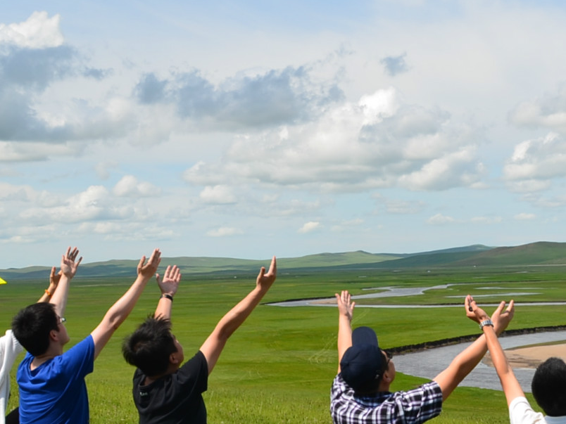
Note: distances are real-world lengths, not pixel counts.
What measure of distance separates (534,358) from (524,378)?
24.6 feet

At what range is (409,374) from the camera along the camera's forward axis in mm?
43807

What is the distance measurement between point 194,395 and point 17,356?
3.52 metres

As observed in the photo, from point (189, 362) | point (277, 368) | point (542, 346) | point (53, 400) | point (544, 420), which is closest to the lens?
point (544, 420)

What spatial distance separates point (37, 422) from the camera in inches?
350

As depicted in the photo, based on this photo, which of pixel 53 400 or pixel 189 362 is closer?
pixel 189 362

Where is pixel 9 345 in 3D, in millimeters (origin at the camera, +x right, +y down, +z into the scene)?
(-3009, 1509, 9399)

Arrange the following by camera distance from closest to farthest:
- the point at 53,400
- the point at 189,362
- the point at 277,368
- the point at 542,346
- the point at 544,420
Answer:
the point at 544,420 < the point at 189,362 < the point at 53,400 < the point at 277,368 < the point at 542,346

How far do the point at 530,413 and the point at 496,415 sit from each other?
23.4m

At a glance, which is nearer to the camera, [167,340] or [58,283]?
[167,340]

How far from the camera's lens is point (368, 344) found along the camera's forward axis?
7.00 meters

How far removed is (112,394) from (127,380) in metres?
13.8

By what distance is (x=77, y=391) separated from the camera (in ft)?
28.8

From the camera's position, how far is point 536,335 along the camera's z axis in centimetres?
6327

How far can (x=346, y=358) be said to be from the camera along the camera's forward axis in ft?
22.8

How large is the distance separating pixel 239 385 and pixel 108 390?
13692 millimetres

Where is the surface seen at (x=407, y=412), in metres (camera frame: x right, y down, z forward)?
(1.03, 1.67, 6.64)

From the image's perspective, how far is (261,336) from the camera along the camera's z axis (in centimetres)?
6458

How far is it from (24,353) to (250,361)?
128 ft

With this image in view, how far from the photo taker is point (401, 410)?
6.63 meters

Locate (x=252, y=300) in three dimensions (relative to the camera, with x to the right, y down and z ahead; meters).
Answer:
(-0.28, 0.86, 7.82)

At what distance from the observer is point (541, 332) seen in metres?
65.1

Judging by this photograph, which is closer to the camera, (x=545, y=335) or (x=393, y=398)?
(x=393, y=398)
